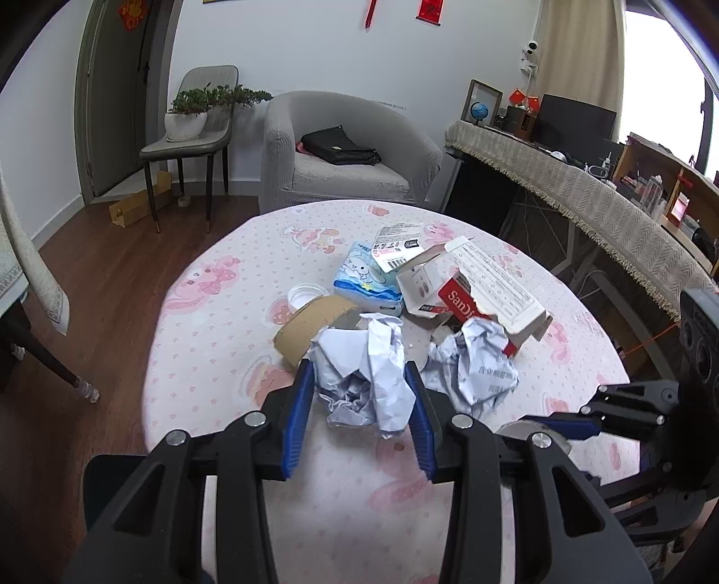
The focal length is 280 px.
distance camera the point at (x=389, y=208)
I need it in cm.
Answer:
About 37.7 cm.
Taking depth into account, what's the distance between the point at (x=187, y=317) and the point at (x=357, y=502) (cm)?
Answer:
About 16.0 cm.
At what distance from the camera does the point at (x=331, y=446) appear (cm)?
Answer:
About 12.9 cm.
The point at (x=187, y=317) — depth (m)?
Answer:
About 0.169 m.
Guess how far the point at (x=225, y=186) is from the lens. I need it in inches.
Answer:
About 54.2 in.
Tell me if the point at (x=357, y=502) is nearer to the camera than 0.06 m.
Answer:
No.
